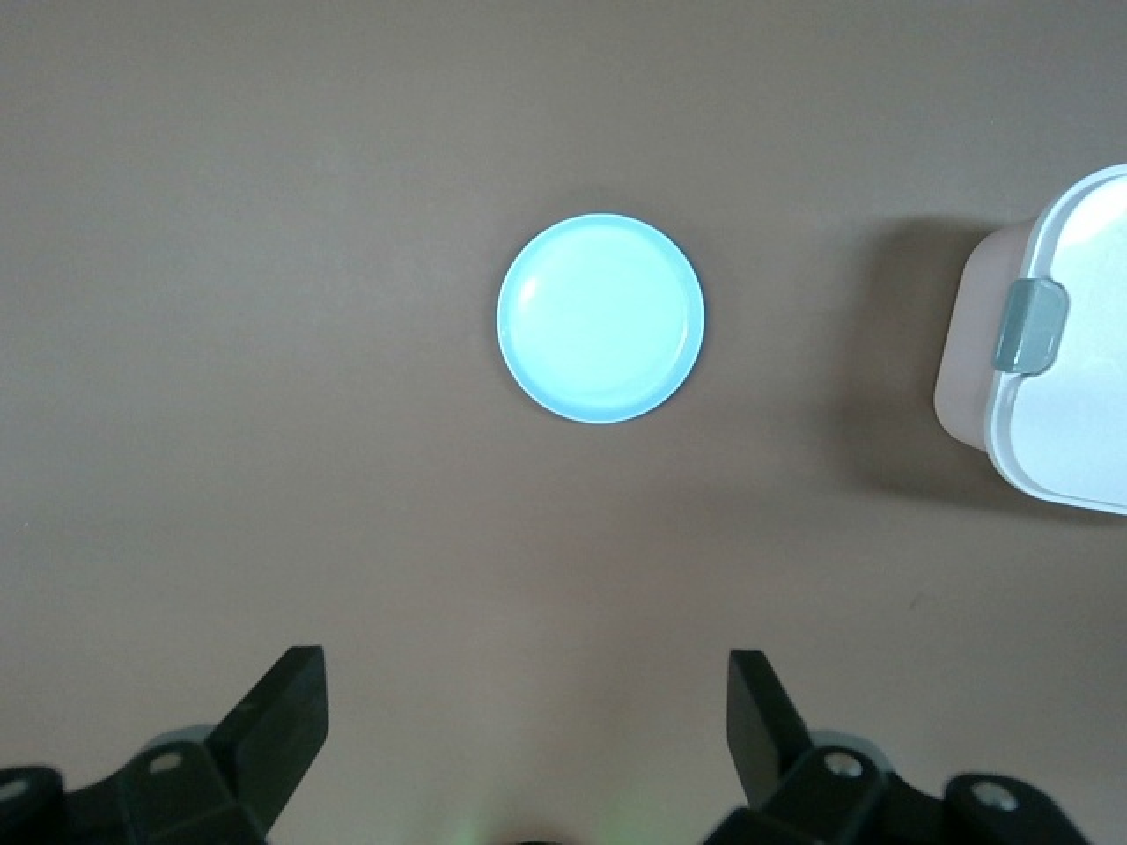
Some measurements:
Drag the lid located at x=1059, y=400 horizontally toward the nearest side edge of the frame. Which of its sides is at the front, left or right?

Right.

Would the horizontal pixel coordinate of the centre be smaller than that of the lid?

Yes.

